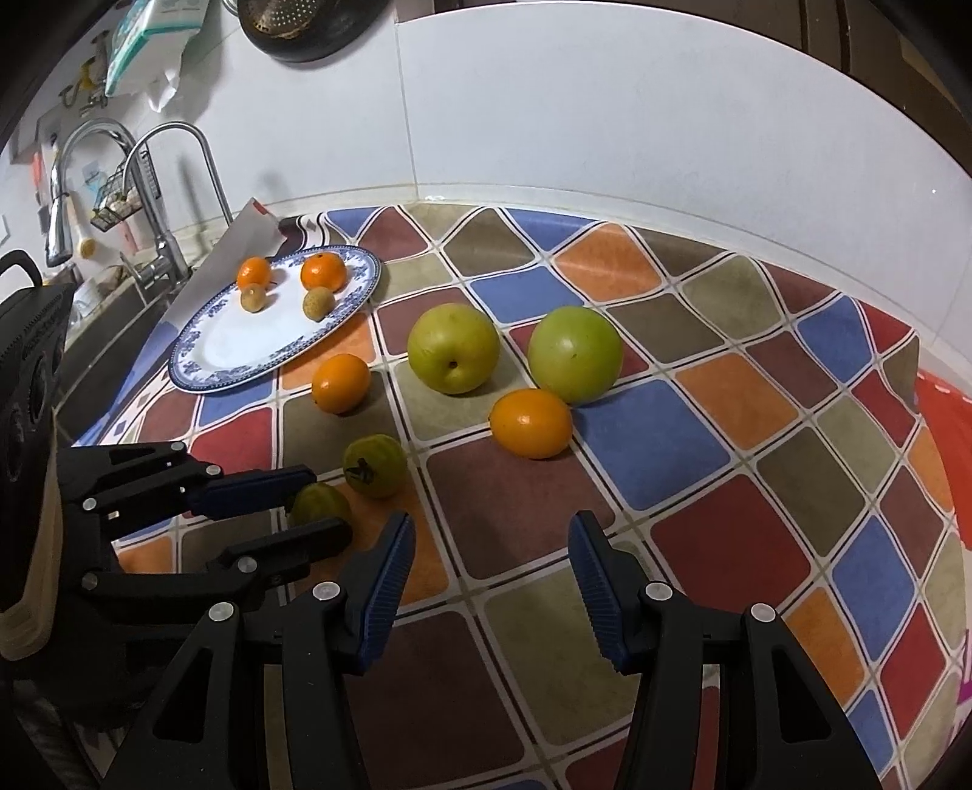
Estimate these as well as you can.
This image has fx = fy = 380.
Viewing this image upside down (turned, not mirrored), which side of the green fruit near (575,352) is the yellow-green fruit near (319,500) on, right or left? Right.
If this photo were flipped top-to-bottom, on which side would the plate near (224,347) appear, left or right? Left.
